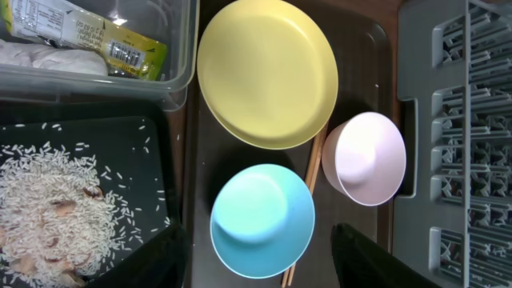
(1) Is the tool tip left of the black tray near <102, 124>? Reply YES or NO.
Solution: NO
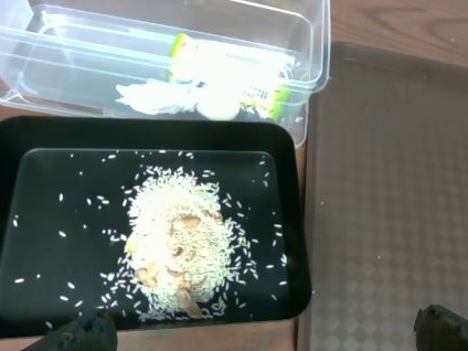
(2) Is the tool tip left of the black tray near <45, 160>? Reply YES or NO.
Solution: NO
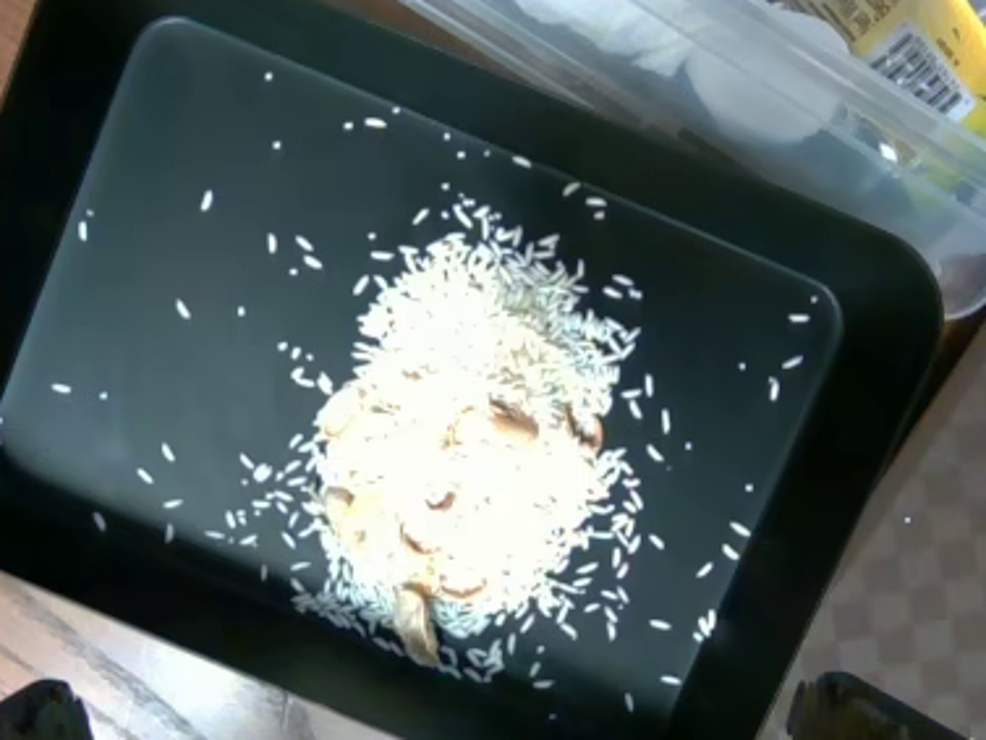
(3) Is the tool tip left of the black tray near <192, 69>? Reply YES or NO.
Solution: NO
